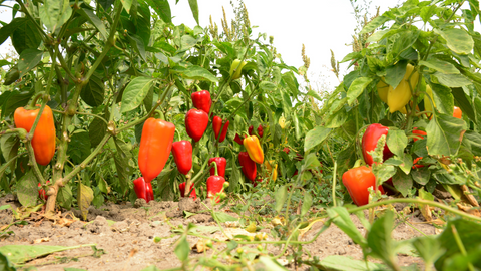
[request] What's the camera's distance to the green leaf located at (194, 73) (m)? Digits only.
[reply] 0.858
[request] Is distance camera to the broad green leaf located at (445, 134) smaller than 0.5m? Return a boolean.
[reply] false
